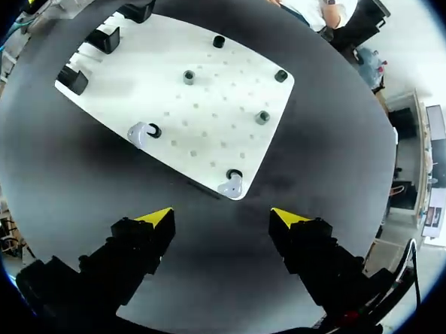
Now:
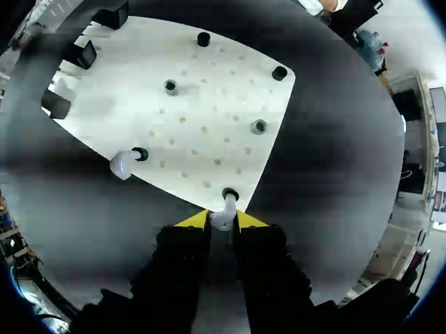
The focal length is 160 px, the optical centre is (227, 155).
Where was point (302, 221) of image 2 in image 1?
[298, 211]
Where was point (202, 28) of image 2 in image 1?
[217, 32]
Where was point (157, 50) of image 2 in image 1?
[177, 46]
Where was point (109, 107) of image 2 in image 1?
[128, 89]
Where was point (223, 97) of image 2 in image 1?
[233, 90]
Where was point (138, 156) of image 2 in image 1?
[153, 131]
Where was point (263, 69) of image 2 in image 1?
[267, 71]
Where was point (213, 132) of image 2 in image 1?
[222, 119]
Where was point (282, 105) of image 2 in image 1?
[282, 103]
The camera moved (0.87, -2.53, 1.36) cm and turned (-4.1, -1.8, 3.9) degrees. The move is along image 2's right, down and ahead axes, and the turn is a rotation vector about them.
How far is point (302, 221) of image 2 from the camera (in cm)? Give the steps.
In image 1: (298, 211)
Lens distortion: too large to triangulate
Depth by eye ≈ 14.9 cm
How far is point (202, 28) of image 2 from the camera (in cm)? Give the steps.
In image 1: (217, 32)
Lens distortion: too large to triangulate
Depth by eye ≈ 13.4 cm
